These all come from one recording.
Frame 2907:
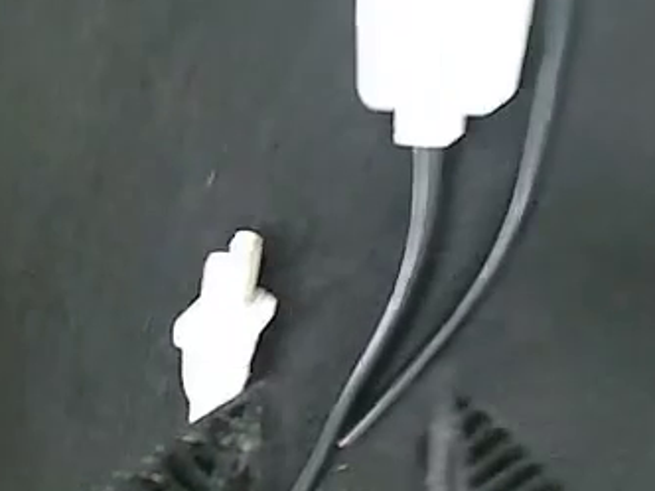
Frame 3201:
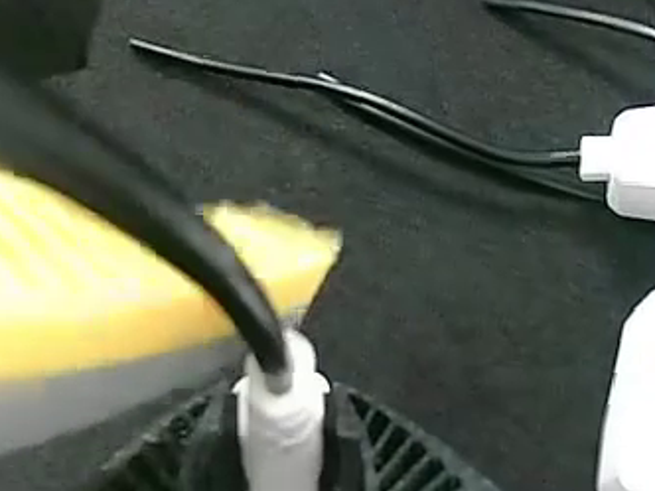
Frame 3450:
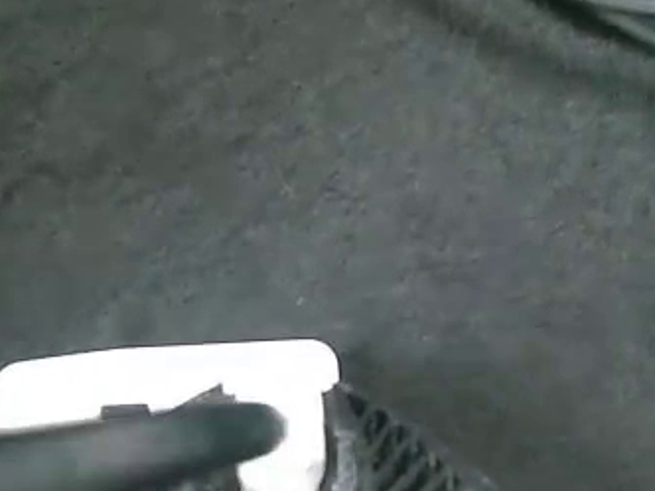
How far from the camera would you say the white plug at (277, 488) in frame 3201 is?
12.3 centimetres
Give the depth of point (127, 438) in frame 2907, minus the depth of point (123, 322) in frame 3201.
13.2 centimetres
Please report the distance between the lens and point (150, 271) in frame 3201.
8.1 centimetres
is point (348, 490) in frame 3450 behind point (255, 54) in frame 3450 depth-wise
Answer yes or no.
no
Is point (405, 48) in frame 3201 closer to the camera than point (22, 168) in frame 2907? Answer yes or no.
no
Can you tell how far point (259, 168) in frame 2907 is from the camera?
19.1 centimetres
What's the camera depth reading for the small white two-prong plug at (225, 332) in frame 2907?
19.1 centimetres
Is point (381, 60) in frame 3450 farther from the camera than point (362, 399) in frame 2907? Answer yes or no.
no
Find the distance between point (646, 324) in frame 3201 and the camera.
20.0 centimetres
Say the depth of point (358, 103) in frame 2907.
18.7 centimetres
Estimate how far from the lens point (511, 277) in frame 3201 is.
22.6 centimetres
